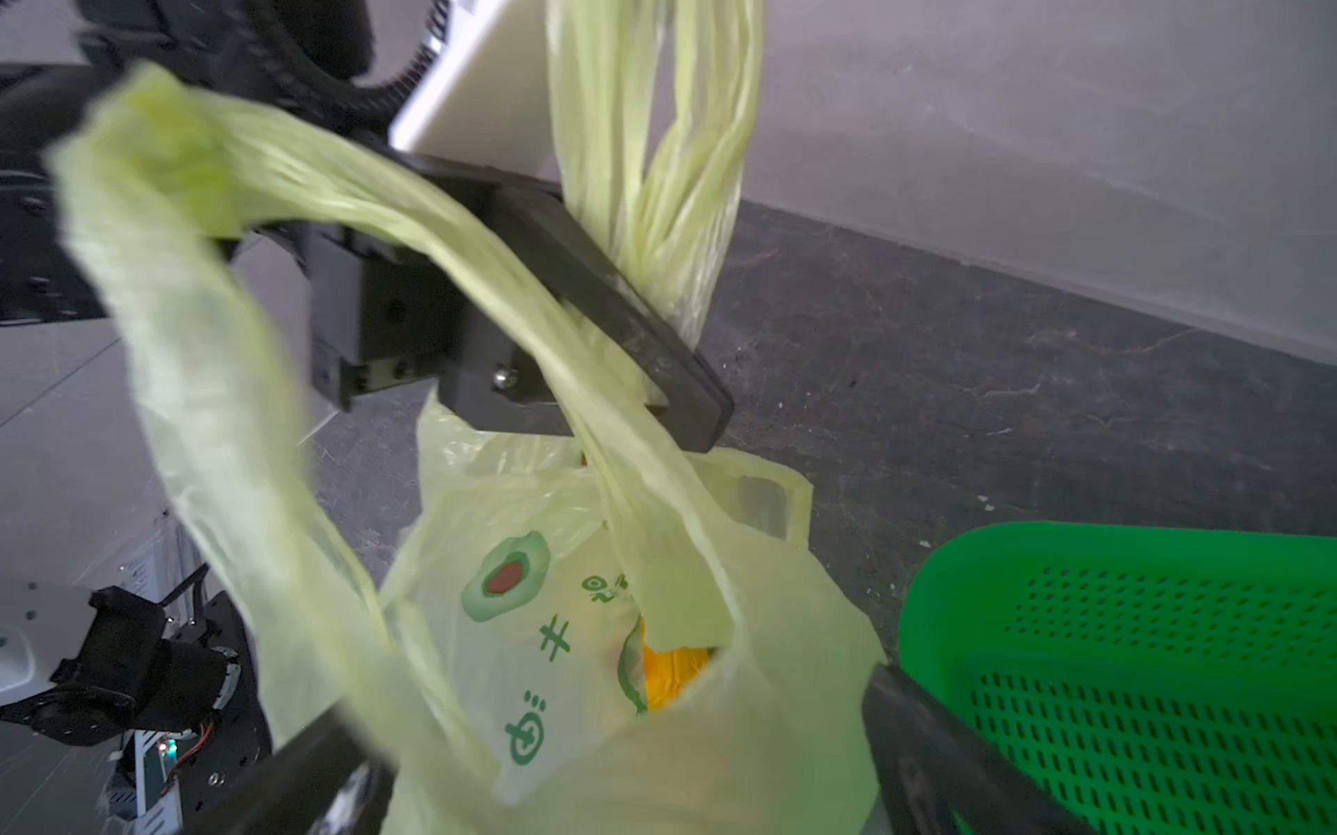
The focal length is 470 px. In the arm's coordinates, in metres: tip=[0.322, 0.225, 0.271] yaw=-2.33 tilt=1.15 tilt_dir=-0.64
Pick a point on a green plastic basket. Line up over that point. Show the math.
Green plastic basket: pixel (1130, 653)
Spot straight below the gripper: (752, 772)
Error right in the picture ≈ 0.211 m
Error up in the picture ≈ 0.047 m
Picture right, in the arm's axes = (cos(yaw), sin(yaw)) = (cos(-2.33), sin(-2.33)) = (-0.688, -0.725)
Picture up, in the arm's axes = (-sin(yaw), cos(yaw)) = (0.725, -0.688)
Move = error right * picture right + error up * picture up = 0.211 * (-0.688, -0.725) + 0.047 * (0.725, -0.688) = (-0.111, -0.185) m
New position = tip + move = (0.322, 0.225) + (-0.111, -0.185) = (0.211, 0.040) m
Distance to move = sqrt((-0.111)^2 + (-0.185)^2) = 0.216 m
Lined up already (within 0.02 m)? 0.216 >= 0.02, so no
